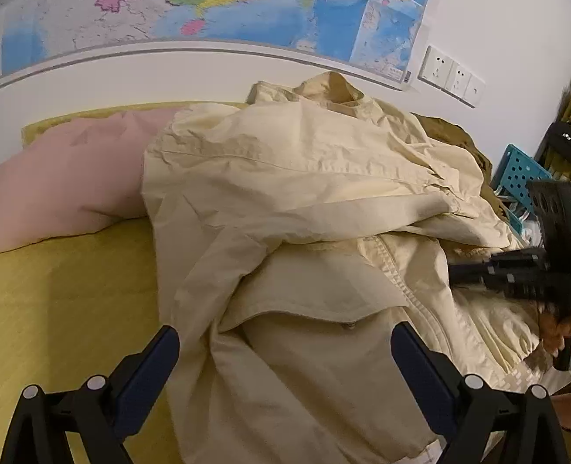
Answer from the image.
How much distance separates the camera from the spot at pixel (231, 216)?
A: 20.0 cm
B: 163.1 cm
C: 81.0 cm
D: 40.3 cm

A

How much distance lies between the spot at pixel (312, 271) and the spot at pixel (322, 325), point to point?
A: 3.7 cm
B: 0.5 cm
C: 1.9 cm
D: 1.0 cm

A

Guess how far the spot at pixel (262, 71) is from the lens.
A: 39.4 cm
B: 8.9 cm
C: 18.7 cm

A

checking depth order, the spot at pixel (322, 406) or the spot at pixel (395, 121) nearer the camera?
A: the spot at pixel (395, 121)
B: the spot at pixel (322, 406)

B

Tell which is farther away: the spot at pixel (312, 271) or the spot at pixel (322, 325).
A: the spot at pixel (322, 325)
B: the spot at pixel (312, 271)

B

Estimate the true distance between the spot at pixel (395, 121) and the spot at pixel (322, 406).
A: 22.6 cm
B: 45.0 cm

B

Could you estimate how far the spot at pixel (329, 314) is from the camera?
A: 7.0 cm
B: 14.9 cm

B

How far do you reckon the spot at pixel (231, 216) is from the spot at pixel (329, 314)?
A: 19.9 cm
B: 10.3 cm

B

